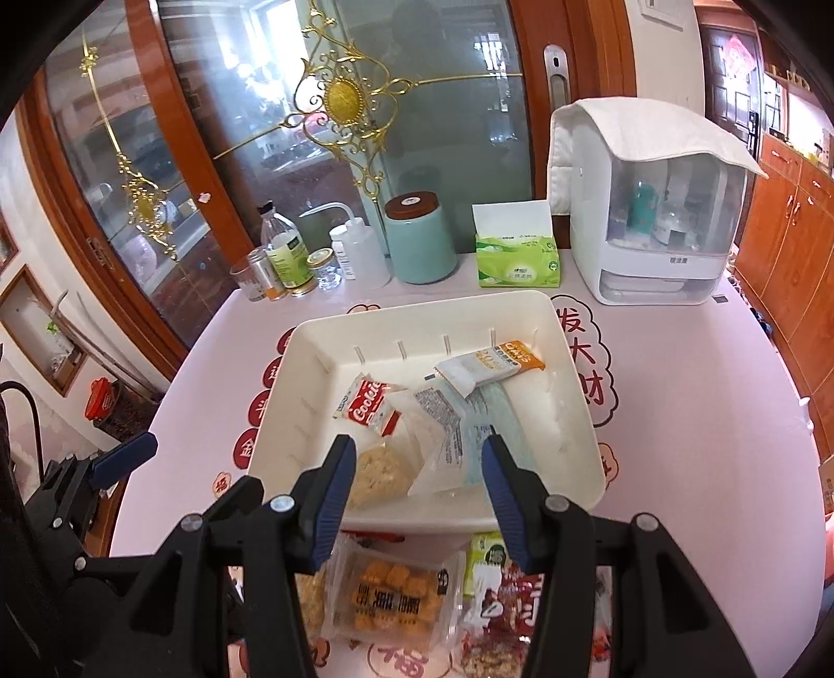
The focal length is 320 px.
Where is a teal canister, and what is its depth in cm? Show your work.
Location: (420, 240)
Endpoints: (388, 245), (449, 231)
Size in pixels = sqrt((449 - 388)**2 + (245 - 231)**2) = 63 px
Actual size ~ 9.9 cm
Depth = focal length * actual size / size in pixels = 320 * 9.9 / 63 = 50.3 cm
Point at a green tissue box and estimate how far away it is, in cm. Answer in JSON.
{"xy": [519, 263], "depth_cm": 43.6}
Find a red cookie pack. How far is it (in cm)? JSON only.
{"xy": [370, 407], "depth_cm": 36.9}
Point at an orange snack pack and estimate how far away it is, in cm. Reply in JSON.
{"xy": [396, 600], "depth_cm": 20.0}
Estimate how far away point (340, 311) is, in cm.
52.9
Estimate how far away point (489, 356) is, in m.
0.347
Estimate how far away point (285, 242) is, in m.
0.513
